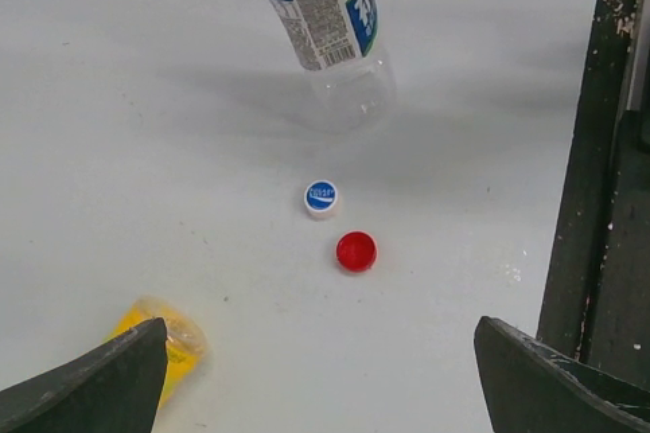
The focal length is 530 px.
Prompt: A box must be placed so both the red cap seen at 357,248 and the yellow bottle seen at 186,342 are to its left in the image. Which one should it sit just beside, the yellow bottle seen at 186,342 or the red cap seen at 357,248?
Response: the red cap

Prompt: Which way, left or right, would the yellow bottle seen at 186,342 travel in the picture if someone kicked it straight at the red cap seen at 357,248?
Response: right

